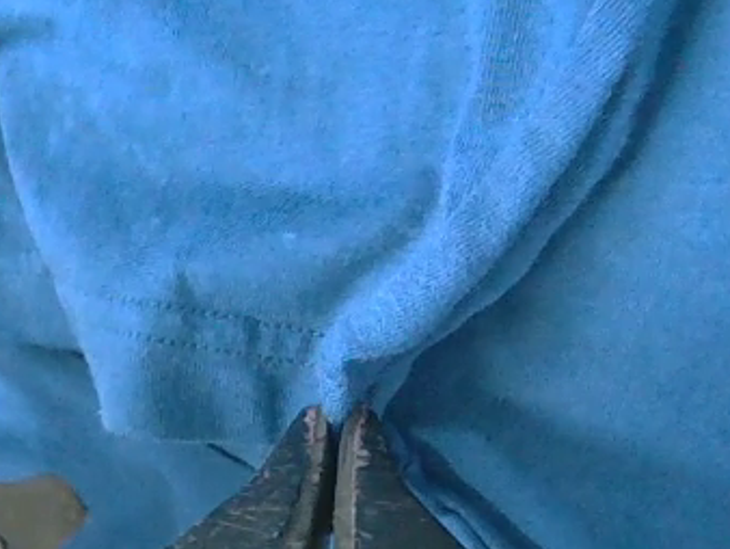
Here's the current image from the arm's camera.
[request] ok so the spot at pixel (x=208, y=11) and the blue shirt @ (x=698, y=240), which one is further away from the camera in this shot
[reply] the spot at pixel (x=208, y=11)
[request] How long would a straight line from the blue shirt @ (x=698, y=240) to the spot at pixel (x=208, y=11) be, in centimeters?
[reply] 10.1 cm
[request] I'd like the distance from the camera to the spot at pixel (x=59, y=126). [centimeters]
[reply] 18.2 cm
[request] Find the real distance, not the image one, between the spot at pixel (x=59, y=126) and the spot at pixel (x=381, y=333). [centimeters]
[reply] 8.7 cm
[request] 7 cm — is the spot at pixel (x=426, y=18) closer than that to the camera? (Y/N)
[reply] N
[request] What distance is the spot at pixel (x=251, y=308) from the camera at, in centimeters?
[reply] 16.1 cm
